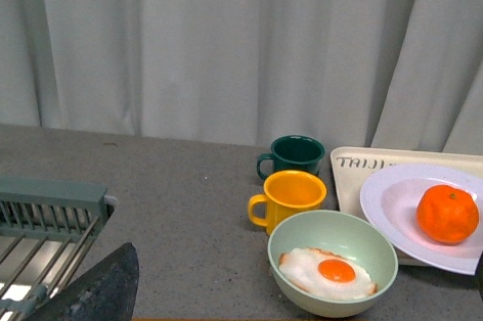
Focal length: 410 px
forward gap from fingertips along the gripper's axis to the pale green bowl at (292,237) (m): 0.289
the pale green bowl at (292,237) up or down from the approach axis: down
